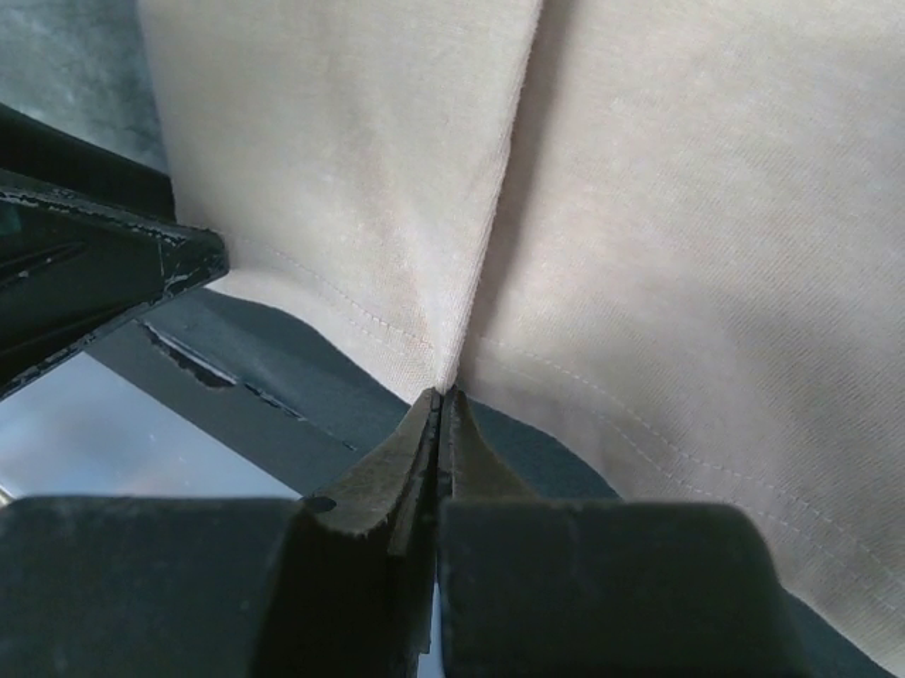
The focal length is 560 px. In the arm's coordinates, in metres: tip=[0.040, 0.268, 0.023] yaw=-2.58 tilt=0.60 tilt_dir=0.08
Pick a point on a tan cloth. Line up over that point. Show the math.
Tan cloth: pixel (689, 300)
Going straight down, the gripper lands at: (467, 379)
Gap right in the image ≈ 0.052 m
Gap up in the image ≈ 0.041 m
Image right, in the arm's axes = (cos(yaw), sin(yaw)) = (cos(-2.58), sin(-2.58)) = (-0.846, -0.533)
Image up, in the arm's axes = (-sin(yaw), cos(yaw)) = (0.533, -0.846)
Move = gap right · image right + gap up · image up = 0.052 · (-0.846, -0.533) + 0.041 · (0.533, -0.846) = (-0.022, -0.062) m
New position = tip + move = (0.040, 0.268) + (-0.022, -0.062) = (0.018, 0.206) m
Distance to move = √((-0.022)² + (-0.062)²) = 0.066 m
Lined up already (within 0.02 m)? 0.066 ≥ 0.02, so no
